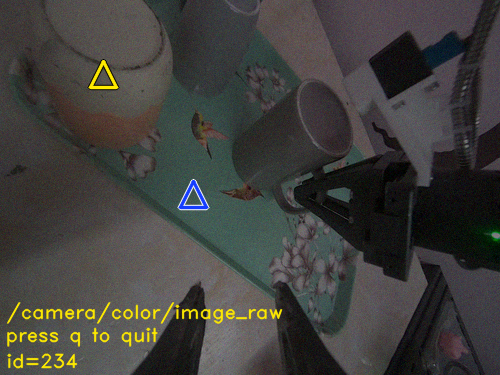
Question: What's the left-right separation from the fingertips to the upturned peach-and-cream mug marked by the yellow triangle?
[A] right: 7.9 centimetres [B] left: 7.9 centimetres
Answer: B

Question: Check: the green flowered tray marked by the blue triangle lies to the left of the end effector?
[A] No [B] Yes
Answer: B

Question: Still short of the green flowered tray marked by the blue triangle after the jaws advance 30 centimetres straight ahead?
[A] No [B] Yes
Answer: A

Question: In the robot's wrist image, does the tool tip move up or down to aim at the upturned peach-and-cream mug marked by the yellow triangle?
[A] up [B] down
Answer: A

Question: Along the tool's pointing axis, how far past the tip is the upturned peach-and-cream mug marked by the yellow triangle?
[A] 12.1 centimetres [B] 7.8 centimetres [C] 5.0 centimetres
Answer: B

